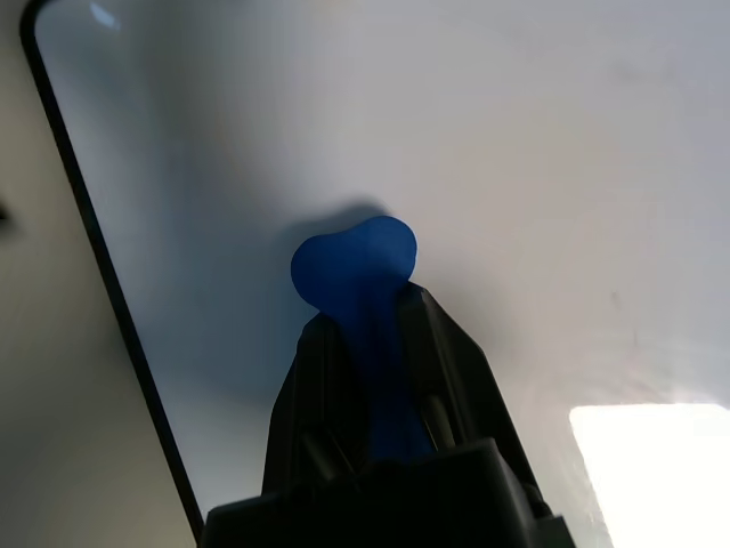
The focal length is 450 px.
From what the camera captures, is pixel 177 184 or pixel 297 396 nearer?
pixel 297 396

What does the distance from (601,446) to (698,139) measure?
0.104 m

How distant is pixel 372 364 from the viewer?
12.1cm

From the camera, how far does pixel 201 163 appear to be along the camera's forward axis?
0.495 ft

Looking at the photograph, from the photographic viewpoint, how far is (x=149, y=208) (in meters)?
0.157

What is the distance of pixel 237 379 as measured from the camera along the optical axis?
16.7 cm

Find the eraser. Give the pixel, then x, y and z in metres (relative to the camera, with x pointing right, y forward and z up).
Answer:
[356,268], at (-0.001, 0.123, 0.001)

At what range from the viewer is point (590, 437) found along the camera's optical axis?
15.5 centimetres

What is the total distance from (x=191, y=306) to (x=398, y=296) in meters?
0.084

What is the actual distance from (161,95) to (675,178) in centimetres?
16.3

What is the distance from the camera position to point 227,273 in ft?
0.519

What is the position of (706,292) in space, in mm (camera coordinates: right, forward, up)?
(109, 139, -6)

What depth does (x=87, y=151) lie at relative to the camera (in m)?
0.156

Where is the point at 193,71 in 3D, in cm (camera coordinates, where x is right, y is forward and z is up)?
(-5.4, 14.5, 6.6)

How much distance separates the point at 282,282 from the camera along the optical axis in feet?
0.513

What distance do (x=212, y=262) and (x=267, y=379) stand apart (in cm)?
4.7

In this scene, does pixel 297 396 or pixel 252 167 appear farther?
pixel 252 167
